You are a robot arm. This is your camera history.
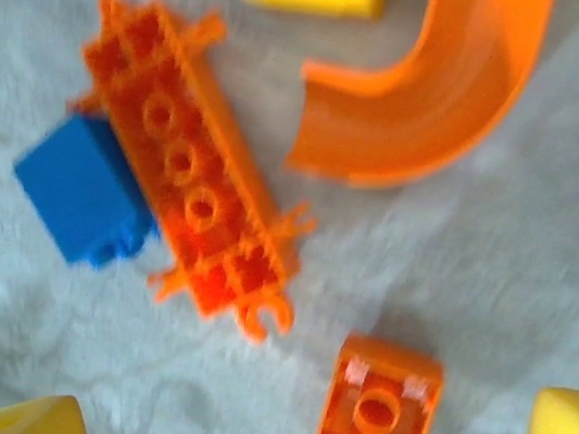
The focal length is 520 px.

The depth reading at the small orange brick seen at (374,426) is 15.5 cm.
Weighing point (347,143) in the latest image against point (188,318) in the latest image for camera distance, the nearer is point (347,143) in the latest image.
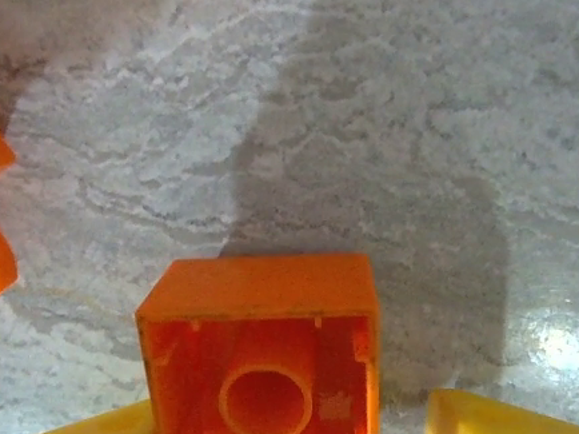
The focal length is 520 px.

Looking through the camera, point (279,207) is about 8.7 cm away.
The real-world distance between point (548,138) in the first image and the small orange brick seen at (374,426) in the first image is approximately 10.1 cm.
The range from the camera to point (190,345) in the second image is 7.9 cm.
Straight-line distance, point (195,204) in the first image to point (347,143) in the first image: 5.1 cm.
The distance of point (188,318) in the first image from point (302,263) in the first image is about 4.9 cm.
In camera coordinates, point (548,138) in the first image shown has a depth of 15.3 cm.
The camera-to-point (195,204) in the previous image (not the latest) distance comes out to 16.4 cm.
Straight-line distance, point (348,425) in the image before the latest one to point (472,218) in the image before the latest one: 7.5 cm.
